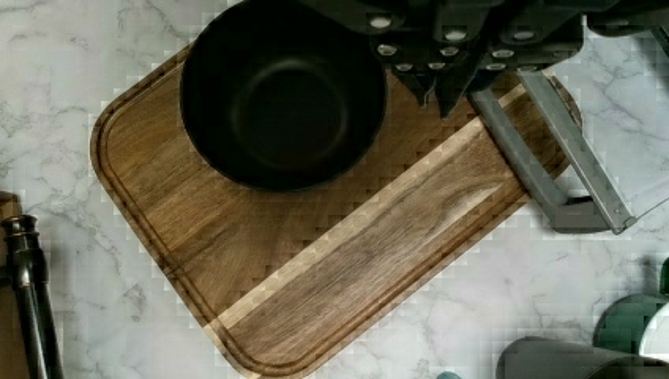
The bowl at (283,95) sits 46 centimetres from the camera.
From the lens, the spot at (179,321) is about 45 centimetres away.
The tray at (355,253) appears at a camera distance of 44 centimetres.
The spot at (352,237) lies at roughly 44 centimetres from the camera.
From the lens, the spot at (504,128) is about 43 centimetres away.
The picture puts the spot at (160,294) at a depth of 45 centimetres.
From where the picture was taken, the spot at (624,122) is about 47 centimetres away.
